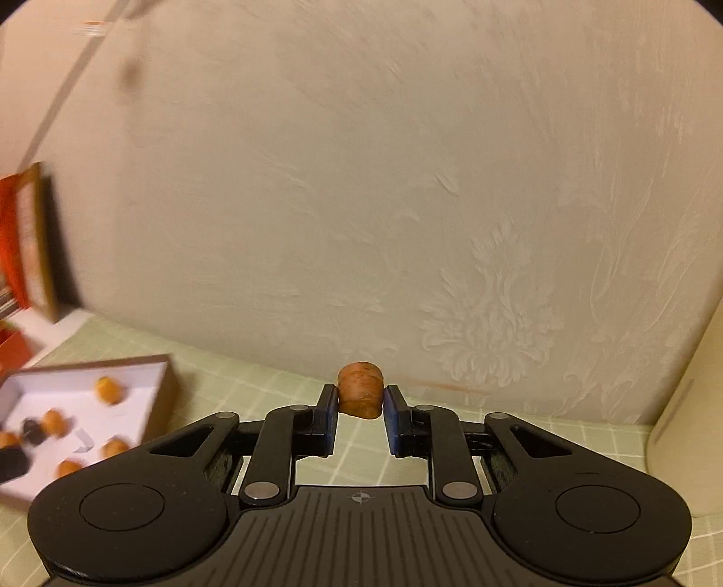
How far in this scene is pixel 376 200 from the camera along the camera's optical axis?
28.3 cm

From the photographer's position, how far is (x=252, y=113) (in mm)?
277

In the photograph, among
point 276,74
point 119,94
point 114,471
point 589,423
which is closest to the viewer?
point 114,471

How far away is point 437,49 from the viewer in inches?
7.97

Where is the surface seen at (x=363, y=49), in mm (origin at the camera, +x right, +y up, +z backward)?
(3, 218, -220)

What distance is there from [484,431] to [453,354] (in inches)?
9.80

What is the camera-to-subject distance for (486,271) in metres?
0.28

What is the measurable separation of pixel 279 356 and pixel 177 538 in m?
0.38

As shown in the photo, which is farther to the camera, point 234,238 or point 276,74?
point 234,238

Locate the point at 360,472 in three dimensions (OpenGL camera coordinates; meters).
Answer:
(0.000, -0.137, -0.265)

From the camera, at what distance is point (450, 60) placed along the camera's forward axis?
20.4 centimetres

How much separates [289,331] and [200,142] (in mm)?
242

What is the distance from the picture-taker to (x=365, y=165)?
27.1cm

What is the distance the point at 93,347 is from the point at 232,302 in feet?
0.96

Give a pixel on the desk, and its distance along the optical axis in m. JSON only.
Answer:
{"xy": [591, 434], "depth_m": 0.268}

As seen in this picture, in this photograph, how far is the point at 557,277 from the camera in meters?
0.26

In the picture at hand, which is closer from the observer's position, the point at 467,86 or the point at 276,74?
the point at 467,86

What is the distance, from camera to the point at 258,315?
39.3cm
